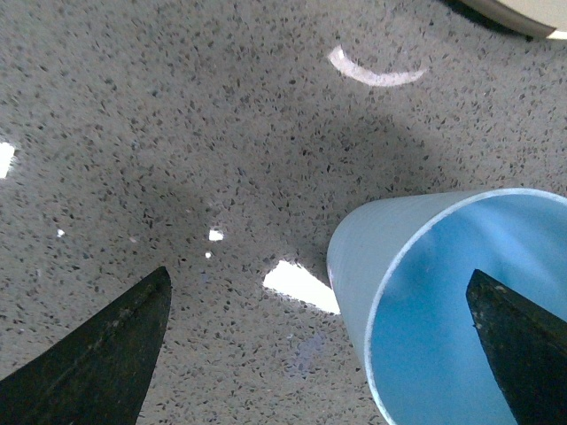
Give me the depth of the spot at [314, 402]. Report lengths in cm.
~17.5 cm
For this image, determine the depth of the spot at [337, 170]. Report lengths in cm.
~16.4 cm
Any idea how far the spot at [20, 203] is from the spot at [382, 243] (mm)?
~147 mm
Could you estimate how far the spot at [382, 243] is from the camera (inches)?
~3.9 in
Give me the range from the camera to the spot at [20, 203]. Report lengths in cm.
~14.8 cm
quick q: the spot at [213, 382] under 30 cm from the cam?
yes
